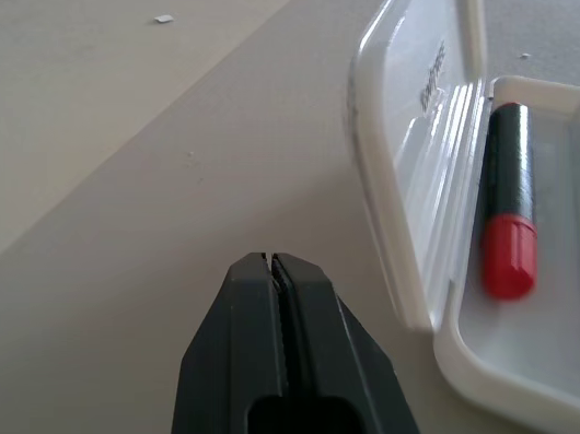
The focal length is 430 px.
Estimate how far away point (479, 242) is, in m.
0.143
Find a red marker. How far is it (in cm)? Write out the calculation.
Pixel: (508, 168)
Opposite edges: (487, 201), (533, 201)
Apparent size = 533 - 487 = 46 px
True size ~ 1.6 cm
Depth = focal length * true size / apparent size = 430 * 1.6 / 46 = 15.0 cm
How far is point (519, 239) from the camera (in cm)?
13.4
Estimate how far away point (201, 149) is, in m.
0.201
